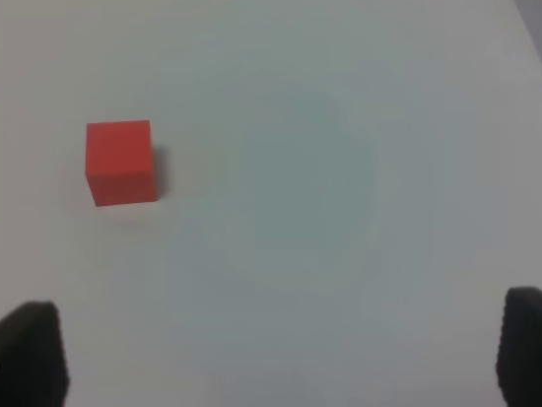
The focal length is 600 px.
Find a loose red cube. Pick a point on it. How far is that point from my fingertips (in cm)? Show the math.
Where the fingertips would meet: at (269, 320), depth ≈ 12.0 cm
Loose red cube: at (118, 161), depth ≈ 37.5 cm
Forward = object depth - fingertip depth = 37.5 - 12.0 = 25.5 cm
Right of the fingertips ≈ -8.9 cm
Down from the fingertips ≈ -3.6 cm
Straight-line distance = √(forward² + right² + down²) = √(25.5² + (-8.9)² + (-3.6)²) = 27.2 cm
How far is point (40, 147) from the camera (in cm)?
42.2
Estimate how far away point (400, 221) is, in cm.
41.1
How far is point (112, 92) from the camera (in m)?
0.457
